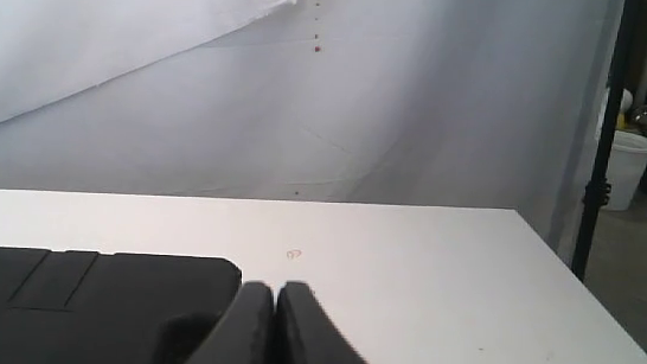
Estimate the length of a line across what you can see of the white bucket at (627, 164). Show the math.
True span ~ 33.2 cm
Edges: (618, 210), (633, 134)
Span in the image = sqrt((633 - 618)**2 + (210 - 134)**2) = 77 px
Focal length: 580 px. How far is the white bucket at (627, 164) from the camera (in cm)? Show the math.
Depth = focal length * true span / span in the image = 580 * 33.2 / 77 = 250.1 cm
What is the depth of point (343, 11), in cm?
90.9
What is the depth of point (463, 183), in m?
1.021
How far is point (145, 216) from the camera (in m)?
0.656
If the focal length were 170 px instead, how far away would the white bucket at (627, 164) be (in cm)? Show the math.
Depth = focal length * true span / span in the image = 170 * 33.2 / 77 = 73.3 cm
